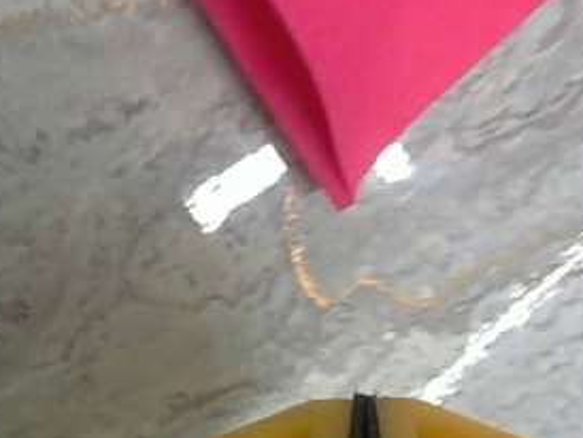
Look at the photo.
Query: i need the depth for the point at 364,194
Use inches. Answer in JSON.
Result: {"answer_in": 4.2}
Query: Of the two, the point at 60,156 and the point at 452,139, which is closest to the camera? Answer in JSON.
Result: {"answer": "point at 60,156"}
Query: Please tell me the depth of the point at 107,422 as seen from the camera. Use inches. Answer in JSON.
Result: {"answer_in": 3.9}
